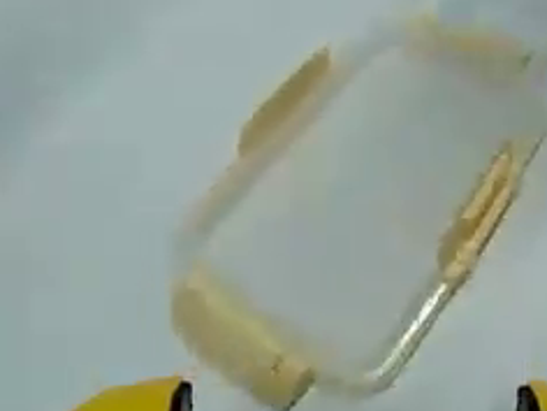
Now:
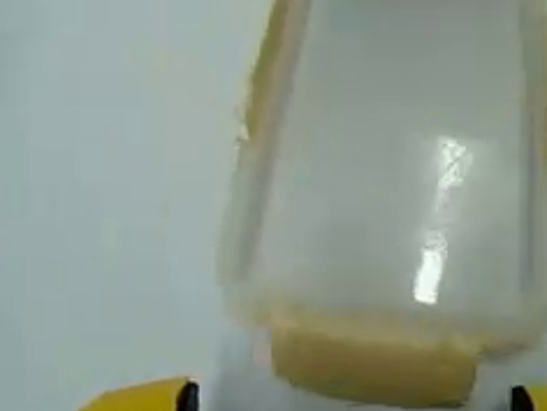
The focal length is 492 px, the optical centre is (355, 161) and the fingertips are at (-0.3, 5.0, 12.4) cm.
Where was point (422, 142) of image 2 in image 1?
[369, 221]
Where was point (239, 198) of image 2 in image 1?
[214, 195]
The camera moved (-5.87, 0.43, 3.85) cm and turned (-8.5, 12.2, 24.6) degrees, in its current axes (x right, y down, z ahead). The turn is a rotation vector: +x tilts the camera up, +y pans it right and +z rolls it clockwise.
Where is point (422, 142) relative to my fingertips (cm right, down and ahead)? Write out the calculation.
In image 1: (369, 221)
Lens distortion: small
Corrected for the turn = (369, 221) rotated by (8.5, -12.2, -24.6) degrees = (275, 161)
Parallax in x = 275 - 422 = -147 px
Pixels from centre = 275 - 355 = -80 px
Depth = (focal length × move right - pixels from centre × move ahead) / parallax = (492 × (-5.87) - (-80) × 3.85) / (-147) = (-2888.04 - (-308)) / (-147) = -2580.04 / (-147) = 17.6 cm
Right of the camera = (x - centre x) × depth / focal length = (422 - 355) × 17.6 / 492 = 2.4 cm
Down from the camera = (y - centre y) × depth / focal length = (142 - 161) × 17.6 / 492 = -0.7 cm
Offset = (right, down, depth) - fingertips = (2.4, -0.7, 17.6) - (-0.3, 5.0, 12.4) = (2.7, -5.7, 5.2) cm
Between the fingers? no
